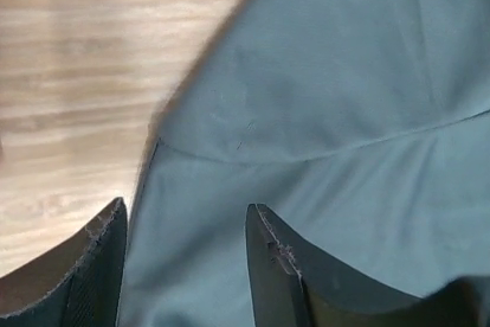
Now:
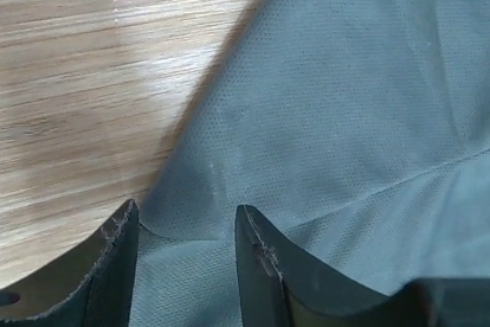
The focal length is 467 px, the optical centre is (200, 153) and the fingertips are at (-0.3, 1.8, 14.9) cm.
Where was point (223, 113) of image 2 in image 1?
[235, 56]
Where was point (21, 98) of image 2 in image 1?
[77, 21]
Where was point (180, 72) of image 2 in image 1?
[203, 17]
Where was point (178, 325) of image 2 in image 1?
[182, 236]
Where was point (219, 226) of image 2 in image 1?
[225, 151]
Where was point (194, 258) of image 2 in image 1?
[202, 177]
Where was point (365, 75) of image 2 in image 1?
[356, 42]
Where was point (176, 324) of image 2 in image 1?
[182, 235]
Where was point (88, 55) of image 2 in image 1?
out of view
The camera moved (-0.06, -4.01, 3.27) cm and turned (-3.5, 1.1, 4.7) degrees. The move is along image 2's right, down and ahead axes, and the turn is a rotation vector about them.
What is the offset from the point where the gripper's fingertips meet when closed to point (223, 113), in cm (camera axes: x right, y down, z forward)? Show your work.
In image 1: (235, 56)
Lens distortion: small
Without the rotation = (235, 56) rotated by (3.5, -1.1, -4.7) degrees = (217, 24)
Disparity in y = 24 - 113 = -89 px
Pixels from centre = 24 - 153 = -129 px
Depth = (focal length · move down - pixels from centre · move ahead) / disparity = (467 · (-4.01) - (-129) · 3.27) / (-89) = (-1872.67 - (-421.83)) / (-89) = -1450.84 / (-89) = 16.3 cm
Right of the camera = (x - centre x) · depth / focal length = (223 - 200) · 16.3 / 467 = 0.8 cm
Down from the camera = (y - centre y) · depth / focal length = (113 - 153) · 16.3 / 467 = -1.4 cm
Offset = (right, down, depth) - fingertips = (0.8, -1.4, 16.3) - (-0.3, 1.8, 14.9) = (1.1, -3.2, 1.4) cm
Between the fingers? no
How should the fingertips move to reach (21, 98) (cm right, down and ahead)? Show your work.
In image 1: (77, 21)
Lens distortion: small
Without the rotation = (77, 21) rotated by (3.5, -1.1, -4.7) degrees = (53, 0)
Disparity in y = 0 - 98 = -98 px
Pixels from centre = 0 - 153 = -153 px
Depth = (focal length · move down - pixels from centre · move ahead) / disparity = (467 · (-4.01) - (-153) · 3.27) / (-98) = (-1872.67 - (-500.31)) / (-98) = -1372.36 / (-98) = 14.0 cm
Right of the camera = (x - centre x) · depth / focal length = (21 - 200) · 14.0 / 467 = -5.4 cm
Down from the camera = (y - centre y) · depth / focal length = (98 - 153) · 14.0 / 467 = -1.6 cm
Offset = (right, down, depth) - fingertips = (-5.4, -1.6, 14.0) - (-0.3, 1.8, 14.9) = (-5.1, -3.4, -0.9) cm
Between the fingers? no
